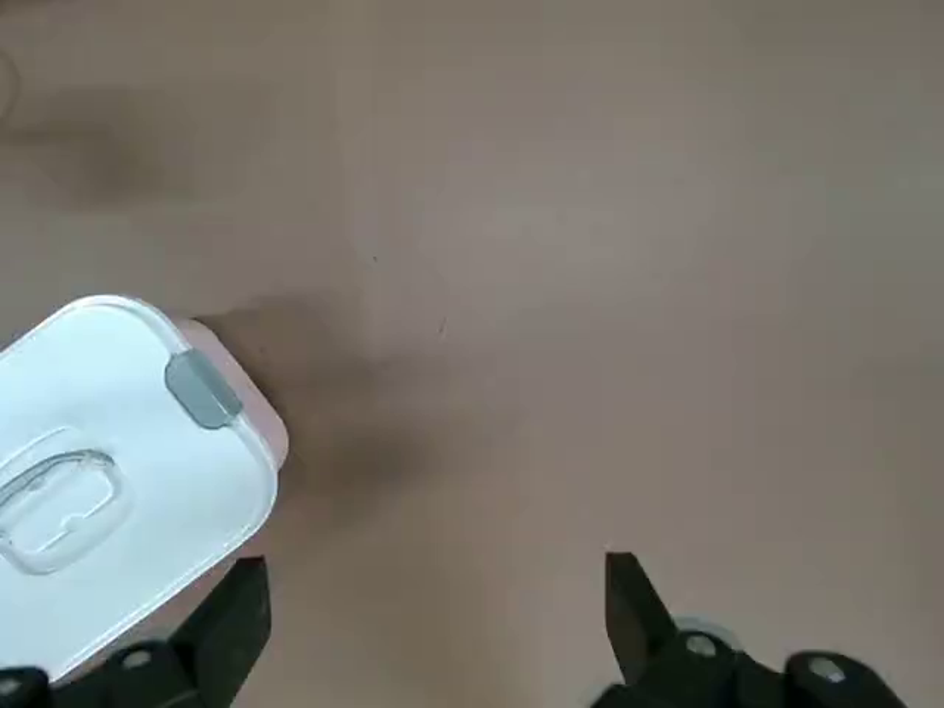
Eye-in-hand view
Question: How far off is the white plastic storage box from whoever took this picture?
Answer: About 46.7 centimeters

